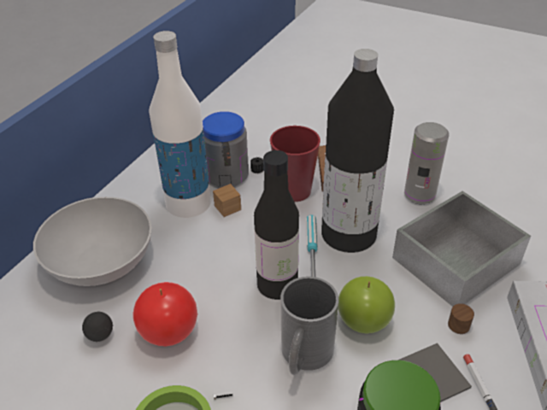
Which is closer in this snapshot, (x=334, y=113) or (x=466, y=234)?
(x=334, y=113)

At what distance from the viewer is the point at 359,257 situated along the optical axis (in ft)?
3.047

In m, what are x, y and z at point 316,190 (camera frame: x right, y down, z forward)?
(0.074, -0.026, 1.048)

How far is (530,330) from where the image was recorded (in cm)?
78.0

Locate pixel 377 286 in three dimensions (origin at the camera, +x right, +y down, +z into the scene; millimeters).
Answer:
(135, 106, 796)

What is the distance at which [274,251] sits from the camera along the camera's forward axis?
2.638ft

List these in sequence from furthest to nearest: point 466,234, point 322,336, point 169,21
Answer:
point 169,21 → point 466,234 → point 322,336

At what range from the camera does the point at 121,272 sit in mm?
853

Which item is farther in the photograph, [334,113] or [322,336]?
[334,113]

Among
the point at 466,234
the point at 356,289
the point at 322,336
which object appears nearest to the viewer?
the point at 322,336

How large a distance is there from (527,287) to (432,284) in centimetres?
12.5

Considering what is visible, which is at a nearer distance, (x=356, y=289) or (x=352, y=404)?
(x=352, y=404)

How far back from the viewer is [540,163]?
1094 millimetres

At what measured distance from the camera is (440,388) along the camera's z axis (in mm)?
755

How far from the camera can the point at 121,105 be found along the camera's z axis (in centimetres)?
118.2

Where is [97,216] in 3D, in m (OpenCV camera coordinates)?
(-0.278, 0.018, 0.963)

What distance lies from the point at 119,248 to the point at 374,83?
1.514 feet

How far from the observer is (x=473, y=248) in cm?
93.6

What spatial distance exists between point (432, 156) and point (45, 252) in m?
0.600

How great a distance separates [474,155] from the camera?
111.4cm

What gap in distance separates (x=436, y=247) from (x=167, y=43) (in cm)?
49.8

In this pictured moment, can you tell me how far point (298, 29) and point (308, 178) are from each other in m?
0.640

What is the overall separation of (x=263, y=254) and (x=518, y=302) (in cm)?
34.9
